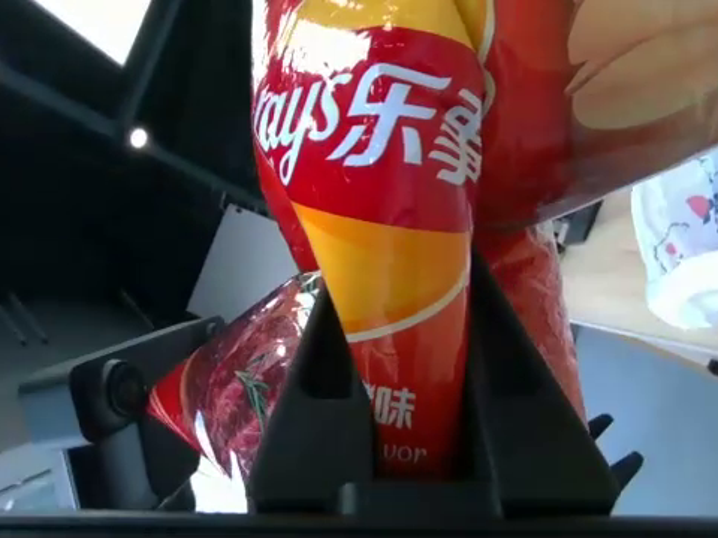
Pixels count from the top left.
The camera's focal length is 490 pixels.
[request] Depth of pixel (223, 444) from the viewer?
(A) 0.117 m (B) 0.350 m (C) 0.202 m (D) 0.068 m
[reply] (A)
[request] what depth is pixel (700, 184) at
(A) 0.201 m (B) 0.465 m (C) 0.708 m (D) 0.306 m
[reply] (B)
[request] how far is it pixel (289, 440) to pixel (617, 248)
(A) 1.037 m (B) 1.957 m
[reply] (A)
[request] Is it pixel (289, 440) or pixel (617, 248) that's closer to the camera?
(A) pixel (289, 440) (B) pixel (617, 248)
[reply] (A)
[request] I'm trying to figure out if pixel (708, 265) or pixel (666, 250) is closer to the camera. Which?
(A) pixel (666, 250) (B) pixel (708, 265)
[reply] (B)
